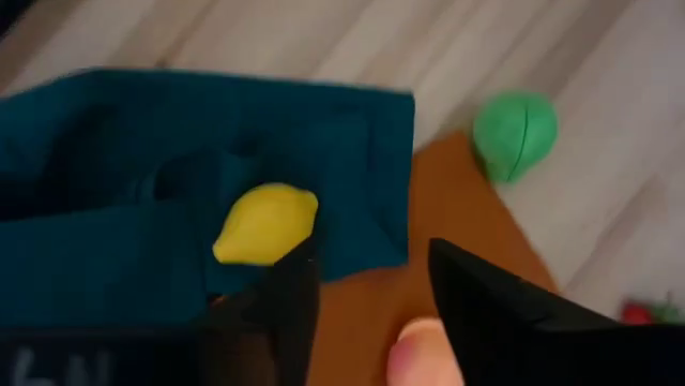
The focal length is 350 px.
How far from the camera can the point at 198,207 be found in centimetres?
19.1

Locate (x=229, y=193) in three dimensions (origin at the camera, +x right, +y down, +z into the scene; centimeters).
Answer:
(-6.5, -0.2, 19.4)

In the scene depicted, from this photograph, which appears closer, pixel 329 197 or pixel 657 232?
pixel 329 197

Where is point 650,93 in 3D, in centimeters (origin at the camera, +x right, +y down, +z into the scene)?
(23.8, -8.0, 26.7)

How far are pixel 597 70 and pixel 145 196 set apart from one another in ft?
1.043

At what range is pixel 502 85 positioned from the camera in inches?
9.49

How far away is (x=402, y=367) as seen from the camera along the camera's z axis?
0.711 feet

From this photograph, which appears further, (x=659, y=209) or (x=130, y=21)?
(x=659, y=209)

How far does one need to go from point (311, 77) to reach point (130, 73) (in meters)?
0.099

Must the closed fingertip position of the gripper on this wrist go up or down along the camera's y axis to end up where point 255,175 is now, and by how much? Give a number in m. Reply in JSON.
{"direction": "up", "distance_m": 0.031}

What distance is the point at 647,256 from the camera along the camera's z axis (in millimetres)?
288

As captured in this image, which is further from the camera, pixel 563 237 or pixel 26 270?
pixel 563 237

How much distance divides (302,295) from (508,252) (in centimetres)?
22.2

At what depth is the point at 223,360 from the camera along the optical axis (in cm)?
4.1

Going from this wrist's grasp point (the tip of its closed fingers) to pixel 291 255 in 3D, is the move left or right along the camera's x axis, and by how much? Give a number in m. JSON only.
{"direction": "left", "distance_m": 0.024}

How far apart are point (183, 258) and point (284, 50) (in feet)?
0.443

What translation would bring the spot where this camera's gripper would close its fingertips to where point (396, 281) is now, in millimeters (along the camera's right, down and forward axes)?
(25, 39, 128)

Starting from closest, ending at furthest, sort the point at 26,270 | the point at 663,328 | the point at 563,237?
the point at 663,328
the point at 26,270
the point at 563,237

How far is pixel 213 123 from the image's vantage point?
0.199 m

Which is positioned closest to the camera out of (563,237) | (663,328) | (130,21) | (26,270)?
(663,328)

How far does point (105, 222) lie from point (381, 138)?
0.160 meters

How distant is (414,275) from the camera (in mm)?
240

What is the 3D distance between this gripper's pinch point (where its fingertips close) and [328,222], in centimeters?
10.5

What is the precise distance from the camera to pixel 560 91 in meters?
0.251

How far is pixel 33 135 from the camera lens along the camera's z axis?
0.532ft

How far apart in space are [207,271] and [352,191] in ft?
0.323

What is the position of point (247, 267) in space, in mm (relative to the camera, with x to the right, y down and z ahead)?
(-56, 41, 201)
